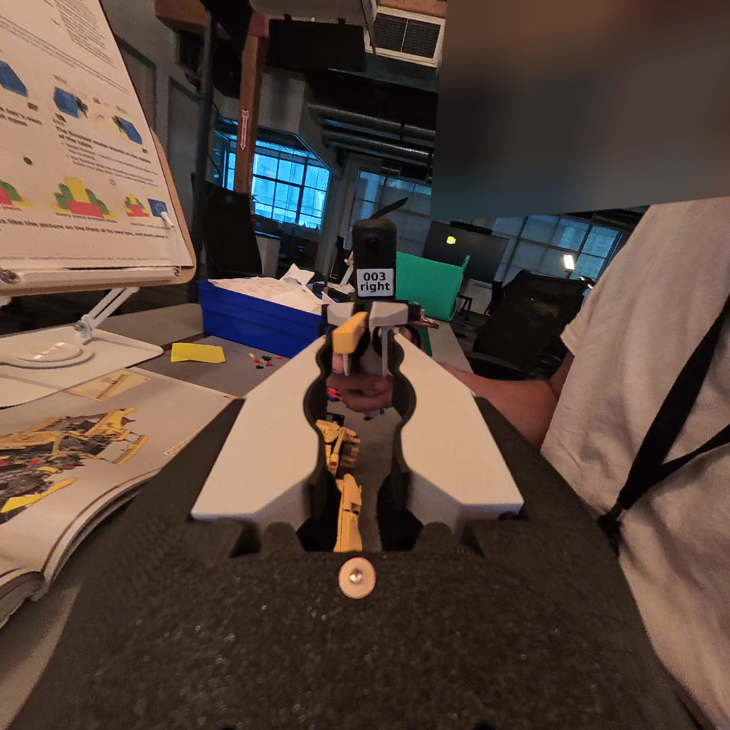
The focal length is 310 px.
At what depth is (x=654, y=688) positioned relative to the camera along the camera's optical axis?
42 mm

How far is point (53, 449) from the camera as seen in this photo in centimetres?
25.0

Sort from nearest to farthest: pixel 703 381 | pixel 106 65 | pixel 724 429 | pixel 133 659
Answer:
pixel 133 659 < pixel 724 429 < pixel 703 381 < pixel 106 65

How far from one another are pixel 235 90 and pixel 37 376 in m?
6.369

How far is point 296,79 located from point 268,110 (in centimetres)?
61.1

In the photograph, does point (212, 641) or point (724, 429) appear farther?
point (724, 429)

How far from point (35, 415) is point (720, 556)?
573 mm

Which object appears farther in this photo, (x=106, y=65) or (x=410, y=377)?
(x=106, y=65)

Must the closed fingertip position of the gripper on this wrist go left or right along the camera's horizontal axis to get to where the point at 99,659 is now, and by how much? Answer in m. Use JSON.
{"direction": "left", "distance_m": 0.038}

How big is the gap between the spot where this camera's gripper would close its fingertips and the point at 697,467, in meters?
0.266

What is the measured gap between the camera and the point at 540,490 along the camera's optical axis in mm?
68

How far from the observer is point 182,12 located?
3.562 meters

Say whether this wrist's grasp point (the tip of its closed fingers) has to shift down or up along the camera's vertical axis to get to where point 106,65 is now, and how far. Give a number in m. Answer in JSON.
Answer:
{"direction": "up", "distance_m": 0.369}

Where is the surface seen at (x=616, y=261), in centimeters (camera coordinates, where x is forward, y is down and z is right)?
(32.5, -11.0, 26.7)

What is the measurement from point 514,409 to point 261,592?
0.419 m

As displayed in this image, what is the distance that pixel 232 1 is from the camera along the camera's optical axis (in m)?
0.615

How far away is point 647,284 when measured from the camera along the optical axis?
27.4 centimetres

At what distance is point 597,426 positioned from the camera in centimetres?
31.6

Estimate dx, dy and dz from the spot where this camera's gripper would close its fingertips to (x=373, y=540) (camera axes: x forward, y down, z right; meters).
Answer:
(0.111, 0.165, 0.007)

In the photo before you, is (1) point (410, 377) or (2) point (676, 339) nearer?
(1) point (410, 377)

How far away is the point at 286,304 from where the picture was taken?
0.614 metres

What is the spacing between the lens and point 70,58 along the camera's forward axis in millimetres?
351

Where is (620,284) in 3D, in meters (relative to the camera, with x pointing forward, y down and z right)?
(0.307, -0.080, 0.256)

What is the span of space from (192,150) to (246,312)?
5.786m

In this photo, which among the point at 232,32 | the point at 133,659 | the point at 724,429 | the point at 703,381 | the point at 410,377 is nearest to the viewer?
the point at 133,659

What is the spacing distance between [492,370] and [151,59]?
17.870 feet

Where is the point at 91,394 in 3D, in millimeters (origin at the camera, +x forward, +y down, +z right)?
(355, 34, -318)
